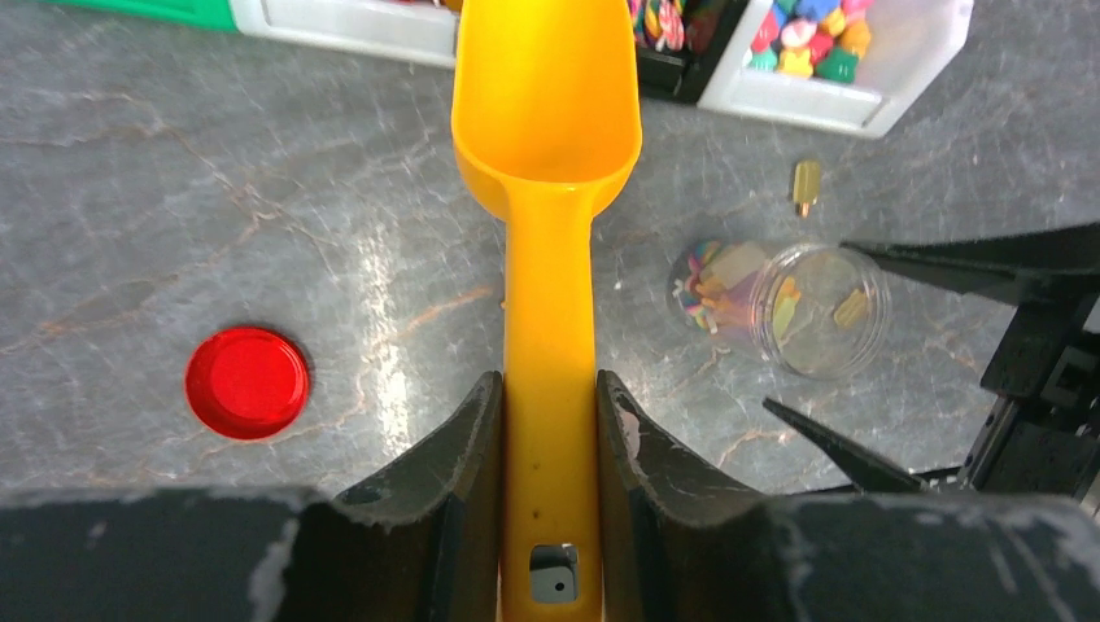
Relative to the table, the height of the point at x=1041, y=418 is 17.1 centimetres.
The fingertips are 19.7 centimetres off the table.
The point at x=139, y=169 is 0.0 centimetres above the table.
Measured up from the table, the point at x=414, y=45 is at 3.4 centimetres.
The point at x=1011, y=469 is 17.3 centimetres above the table.
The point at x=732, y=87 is 4.2 centimetres above the table.
